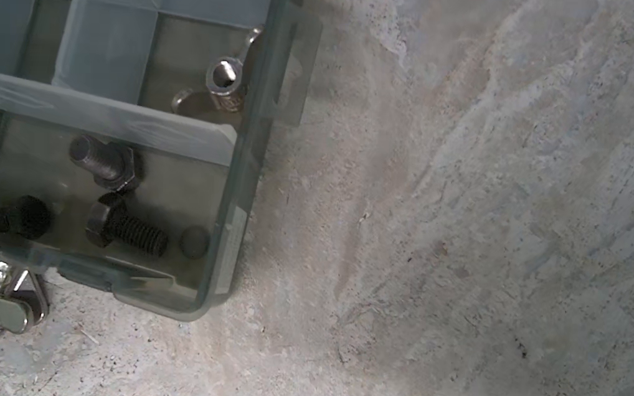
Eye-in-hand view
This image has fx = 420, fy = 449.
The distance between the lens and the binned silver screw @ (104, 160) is 184 mm.
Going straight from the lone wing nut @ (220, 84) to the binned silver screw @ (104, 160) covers 65 mm.
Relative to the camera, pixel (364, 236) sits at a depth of 198 mm.
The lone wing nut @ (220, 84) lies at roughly 211 mm from the camera.
